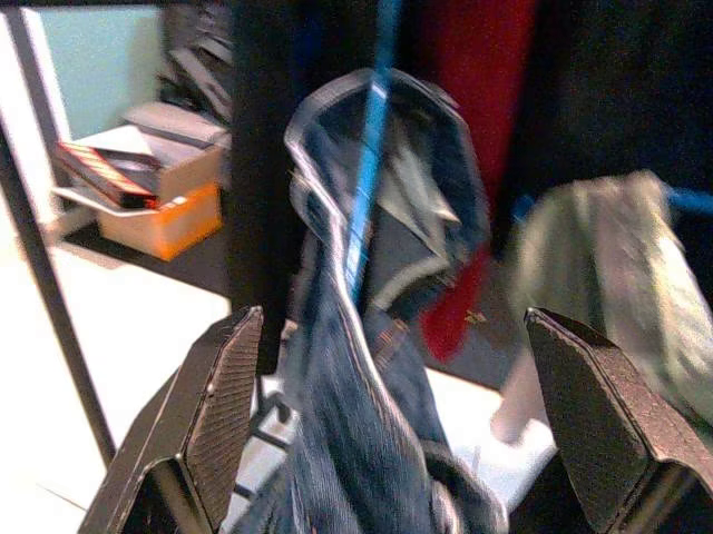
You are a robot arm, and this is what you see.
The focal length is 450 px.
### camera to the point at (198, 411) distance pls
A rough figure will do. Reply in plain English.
Close to 8 cm.

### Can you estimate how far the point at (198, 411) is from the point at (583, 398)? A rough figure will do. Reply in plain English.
My estimate is 7 cm.

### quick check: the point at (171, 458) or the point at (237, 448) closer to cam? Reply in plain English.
The point at (171, 458) is closer to the camera.

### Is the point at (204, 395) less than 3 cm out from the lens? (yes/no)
No

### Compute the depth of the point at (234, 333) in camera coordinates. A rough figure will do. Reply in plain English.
It's about 10 cm away.

